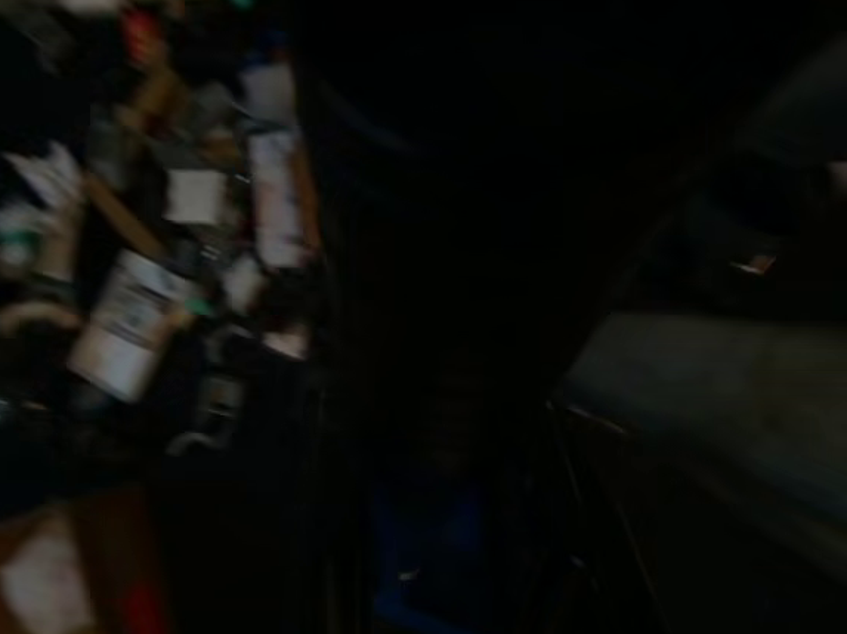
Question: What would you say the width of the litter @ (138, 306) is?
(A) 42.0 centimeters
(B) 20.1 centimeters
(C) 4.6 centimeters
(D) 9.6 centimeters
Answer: D

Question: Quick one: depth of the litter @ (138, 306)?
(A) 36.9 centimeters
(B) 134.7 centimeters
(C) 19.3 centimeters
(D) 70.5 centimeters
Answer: D

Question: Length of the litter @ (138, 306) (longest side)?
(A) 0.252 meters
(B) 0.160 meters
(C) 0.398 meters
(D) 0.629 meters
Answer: B

